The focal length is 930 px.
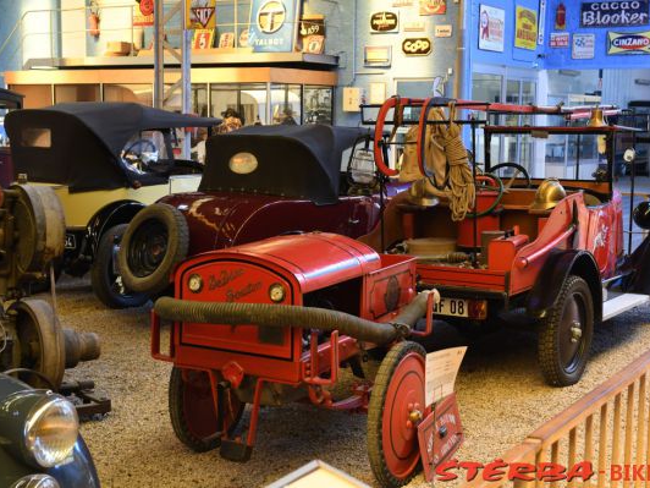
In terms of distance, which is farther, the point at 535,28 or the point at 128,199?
the point at 535,28

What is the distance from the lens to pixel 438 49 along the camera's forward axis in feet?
57.8

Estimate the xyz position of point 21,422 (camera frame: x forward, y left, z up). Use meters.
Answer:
(2.79, 0.92, -0.54)

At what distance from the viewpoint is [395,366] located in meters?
4.49

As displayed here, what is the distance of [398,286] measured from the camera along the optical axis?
528 cm

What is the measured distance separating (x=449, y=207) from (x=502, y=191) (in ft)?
1.44

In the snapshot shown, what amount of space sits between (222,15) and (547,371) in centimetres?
1547

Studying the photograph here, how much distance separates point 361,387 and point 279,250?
2.70 ft

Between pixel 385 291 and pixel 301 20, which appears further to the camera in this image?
pixel 301 20

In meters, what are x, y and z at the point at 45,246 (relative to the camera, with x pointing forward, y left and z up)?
(5.26, 1.59, -0.01)

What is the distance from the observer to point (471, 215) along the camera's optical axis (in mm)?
6876

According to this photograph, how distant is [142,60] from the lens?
66.2 feet

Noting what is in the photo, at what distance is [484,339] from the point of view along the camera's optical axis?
759 cm

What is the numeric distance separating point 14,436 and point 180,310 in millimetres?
1703

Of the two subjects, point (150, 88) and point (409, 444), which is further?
point (150, 88)

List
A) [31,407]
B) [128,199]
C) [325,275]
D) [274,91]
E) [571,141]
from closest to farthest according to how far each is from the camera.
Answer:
[31,407]
[325,275]
[128,199]
[274,91]
[571,141]

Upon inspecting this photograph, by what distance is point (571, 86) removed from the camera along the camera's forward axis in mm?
22805

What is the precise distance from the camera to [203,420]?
5093mm

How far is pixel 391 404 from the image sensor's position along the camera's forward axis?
444cm

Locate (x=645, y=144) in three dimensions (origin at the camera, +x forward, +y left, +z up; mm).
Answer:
(27544, -9541, 2944)

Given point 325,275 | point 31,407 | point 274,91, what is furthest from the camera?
point 274,91

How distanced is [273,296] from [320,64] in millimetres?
14865

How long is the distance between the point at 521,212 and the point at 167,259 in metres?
2.75
